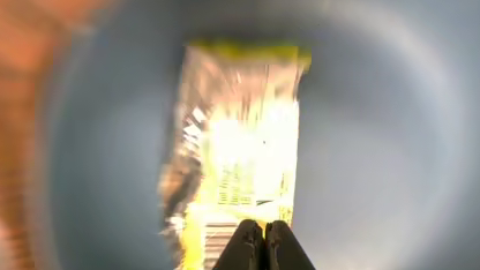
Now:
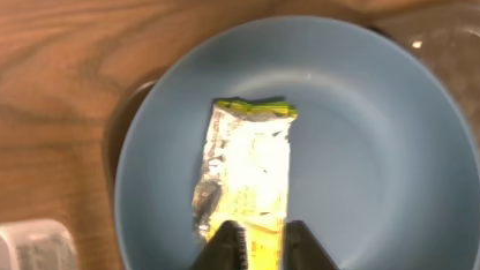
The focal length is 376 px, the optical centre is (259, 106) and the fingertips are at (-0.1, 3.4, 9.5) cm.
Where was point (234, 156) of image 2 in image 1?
[219, 121]
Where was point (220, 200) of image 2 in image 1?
[201, 185]
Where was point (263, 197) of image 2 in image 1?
[262, 180]
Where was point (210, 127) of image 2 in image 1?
[183, 78]
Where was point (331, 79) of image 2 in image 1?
[364, 4]
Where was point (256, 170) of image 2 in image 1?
[251, 140]
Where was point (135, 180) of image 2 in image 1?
[76, 161]
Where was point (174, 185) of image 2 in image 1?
[134, 161]
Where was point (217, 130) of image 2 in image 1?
[193, 83]
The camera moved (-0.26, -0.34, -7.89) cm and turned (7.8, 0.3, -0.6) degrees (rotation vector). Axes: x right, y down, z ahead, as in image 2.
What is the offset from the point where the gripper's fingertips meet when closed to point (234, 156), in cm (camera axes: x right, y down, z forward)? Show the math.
Match in image 1: (219, 121)
Lens distortion: small
Without the rotation = (219, 121) rotated by (-7.8, -0.3, 0.6) degrees = (216, 172)
Disparity in x = 216 - 234 = -18 px
Pixels from centre = 216 - 259 = -43 px
Depth = (focal length * move right - pixels from centre * move ahead) / disparity = (376 * (-0.26) - (-43) * (-7.89)) / (-18) = (-97.76 - 339.27) / (-18) = -437.03 / (-18) = 24.3 cm
Right of the camera = (x - centre x) * depth / focal length = (234 - 259) * 24.3 / 376 = -1.6 cm
Down from the camera = (y - centre y) * depth / focal length = (156 - 106) * 24.3 / 376 = 3.2 cm
Offset = (right, down, depth) - fingertips = (-1.6, 3.2, 24.3) - (-0.1, 3.4, 9.5) = (-1.5, -0.2, 14.8) cm
Would closing now pinch that exact spot? no
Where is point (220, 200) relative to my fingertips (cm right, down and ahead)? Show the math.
Match in image 1: (201, 185)
Lens distortion: small
Without the rotation = (201, 185) rotated by (-7.8, -0.3, 0.6) degrees = (196, 240)
Disparity in y = 240 - 200 = 40 px
Pixels from centre = 240 - 106 = 134 px
Depth = (focal length * move down - pixels from centre * move ahead) / disparity = (376 * (-0.34) - 134 * (-7.89)) / 40 = (-127.84 - (-1057.26)) / 40 = 929.42 / 40 = 23.2 cm
Right of the camera = (x - centre x) * depth / focal length = (220 - 259) * 23.2 / 376 = -2.4 cm
Down from the camera = (y - centre y) * depth / focal length = (200 - 106) * 23.2 / 376 = 5.8 cm
Offset = (right, down, depth) - fingertips = (-2.4, 5.8, 23.2) - (-0.1, 3.4, 9.5) = (-2.3, 2.4, 13.7) cm
Would closing now pinch that exact spot? no
